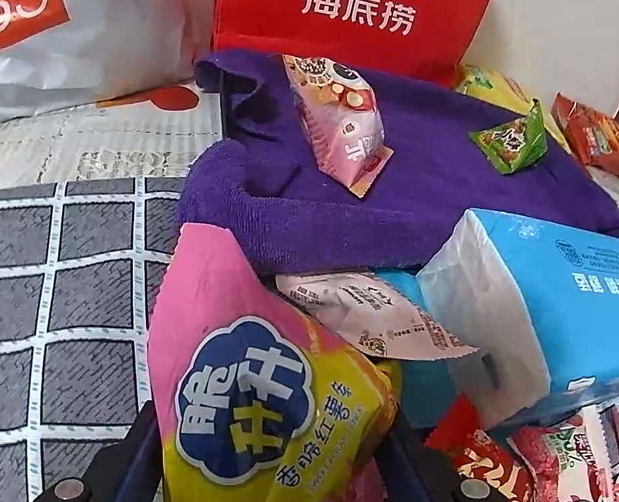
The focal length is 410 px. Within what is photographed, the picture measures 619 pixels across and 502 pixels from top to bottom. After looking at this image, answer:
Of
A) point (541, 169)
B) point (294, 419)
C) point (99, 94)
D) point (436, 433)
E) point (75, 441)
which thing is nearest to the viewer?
point (294, 419)

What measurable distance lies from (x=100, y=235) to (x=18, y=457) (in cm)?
10.6

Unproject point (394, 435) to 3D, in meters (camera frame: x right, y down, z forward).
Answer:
(0.022, 0.045, 0.091)

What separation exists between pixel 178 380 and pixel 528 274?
0.131m

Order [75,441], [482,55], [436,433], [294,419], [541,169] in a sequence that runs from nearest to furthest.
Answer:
[294,419]
[75,441]
[436,433]
[541,169]
[482,55]

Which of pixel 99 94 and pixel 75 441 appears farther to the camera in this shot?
pixel 99 94

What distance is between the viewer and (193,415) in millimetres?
80

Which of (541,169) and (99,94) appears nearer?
(99,94)

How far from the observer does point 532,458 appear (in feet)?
0.416

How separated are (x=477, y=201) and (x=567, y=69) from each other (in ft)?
1.401

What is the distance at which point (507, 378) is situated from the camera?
13.5 cm

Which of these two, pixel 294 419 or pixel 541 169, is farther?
pixel 541 169

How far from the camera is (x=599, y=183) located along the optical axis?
445mm

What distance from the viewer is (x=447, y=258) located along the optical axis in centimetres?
18.1

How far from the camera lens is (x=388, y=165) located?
0.903 ft

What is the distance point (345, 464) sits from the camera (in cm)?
8.6

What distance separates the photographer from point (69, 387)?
12.3 centimetres

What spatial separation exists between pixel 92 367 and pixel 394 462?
0.368ft

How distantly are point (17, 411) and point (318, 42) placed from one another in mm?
329

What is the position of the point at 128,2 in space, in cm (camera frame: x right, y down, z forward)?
(-11.9, -18.1, 22.6)

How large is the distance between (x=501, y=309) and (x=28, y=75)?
0.324 meters

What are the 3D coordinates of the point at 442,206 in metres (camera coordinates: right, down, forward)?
(0.087, -0.030, 0.256)

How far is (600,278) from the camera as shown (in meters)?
0.156
